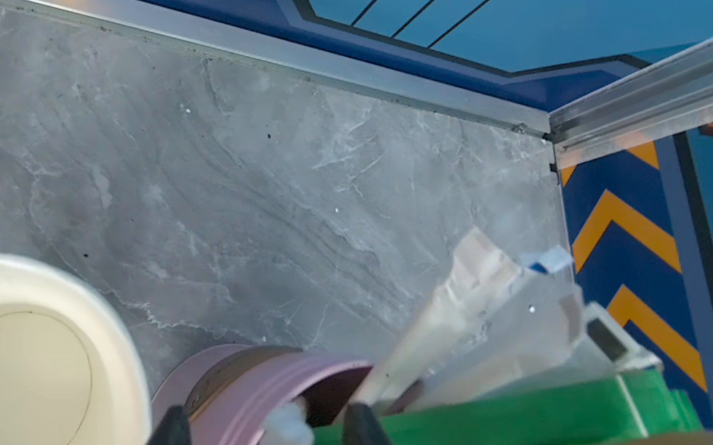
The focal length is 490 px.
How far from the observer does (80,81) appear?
278 millimetres

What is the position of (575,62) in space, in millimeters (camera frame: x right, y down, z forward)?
(184, -132, 449)

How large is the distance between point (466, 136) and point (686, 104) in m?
0.178

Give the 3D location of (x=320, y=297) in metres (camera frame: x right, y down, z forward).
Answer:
(-0.027, 0.046, 0.341)

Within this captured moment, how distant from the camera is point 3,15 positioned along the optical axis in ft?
0.850

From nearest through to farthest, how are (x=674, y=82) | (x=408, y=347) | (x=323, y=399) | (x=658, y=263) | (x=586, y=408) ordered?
(x=586, y=408) → (x=408, y=347) → (x=323, y=399) → (x=674, y=82) → (x=658, y=263)

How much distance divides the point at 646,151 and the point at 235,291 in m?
0.394

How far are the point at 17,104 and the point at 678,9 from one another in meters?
0.454

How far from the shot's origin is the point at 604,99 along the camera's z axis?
1.620ft

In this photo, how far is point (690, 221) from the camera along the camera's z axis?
46.1 cm

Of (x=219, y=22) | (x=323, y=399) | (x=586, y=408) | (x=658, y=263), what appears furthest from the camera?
(x=658, y=263)

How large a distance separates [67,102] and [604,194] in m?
0.485

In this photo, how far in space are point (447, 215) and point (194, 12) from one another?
0.251 m

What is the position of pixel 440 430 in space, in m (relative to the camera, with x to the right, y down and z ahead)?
(0.020, 0.049, 0.140)

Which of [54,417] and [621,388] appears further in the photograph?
[54,417]

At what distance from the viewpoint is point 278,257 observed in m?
0.329

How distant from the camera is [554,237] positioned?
0.467 meters

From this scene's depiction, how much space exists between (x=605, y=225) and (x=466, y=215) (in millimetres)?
177

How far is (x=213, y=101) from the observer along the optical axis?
322 mm

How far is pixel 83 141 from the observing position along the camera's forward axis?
0.274 m

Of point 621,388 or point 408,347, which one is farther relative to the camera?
point 408,347

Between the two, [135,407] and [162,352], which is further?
[162,352]

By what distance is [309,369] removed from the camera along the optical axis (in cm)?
16.5
